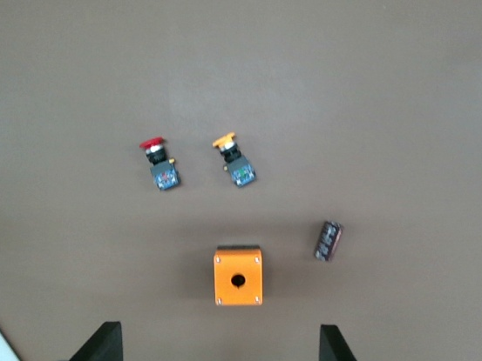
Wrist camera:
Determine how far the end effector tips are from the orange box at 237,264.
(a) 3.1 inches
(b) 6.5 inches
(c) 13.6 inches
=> c
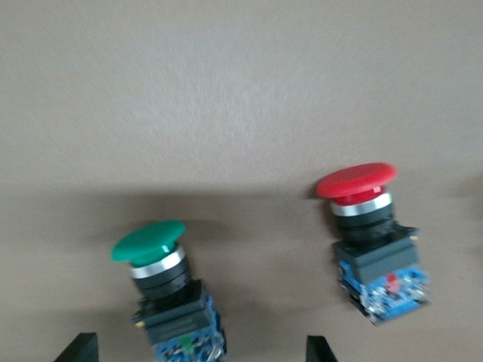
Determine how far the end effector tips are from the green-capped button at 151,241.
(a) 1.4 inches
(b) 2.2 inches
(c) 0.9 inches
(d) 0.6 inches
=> b
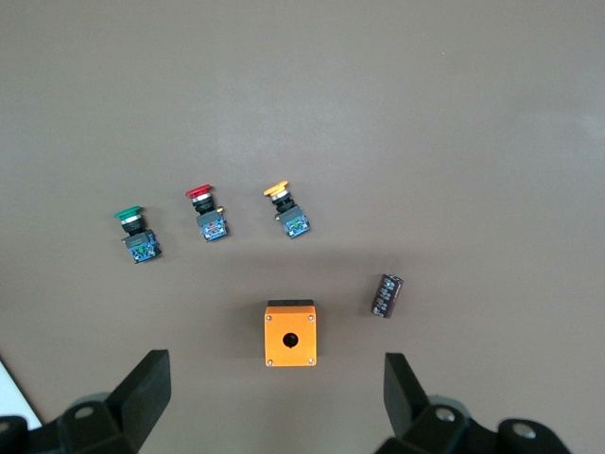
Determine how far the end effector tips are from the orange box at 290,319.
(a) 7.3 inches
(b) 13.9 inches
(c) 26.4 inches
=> b
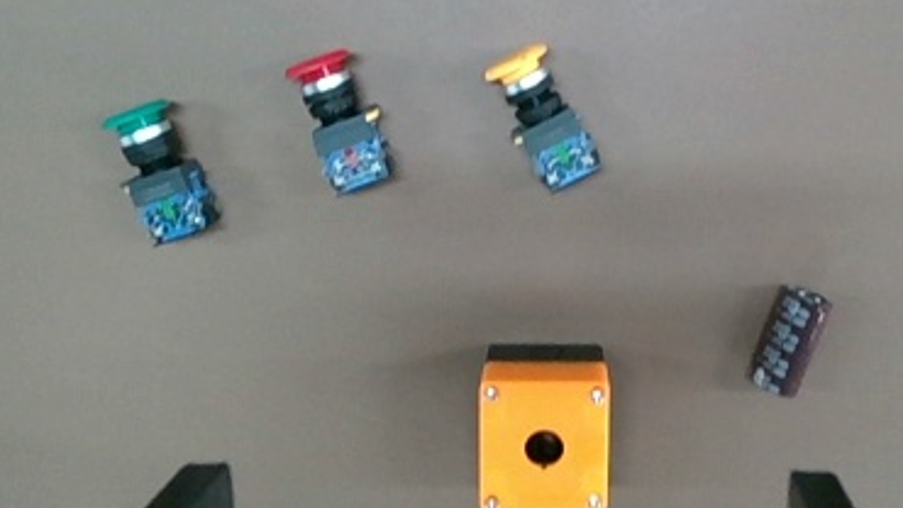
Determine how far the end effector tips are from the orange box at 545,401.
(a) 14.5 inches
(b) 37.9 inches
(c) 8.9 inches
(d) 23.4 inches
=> a
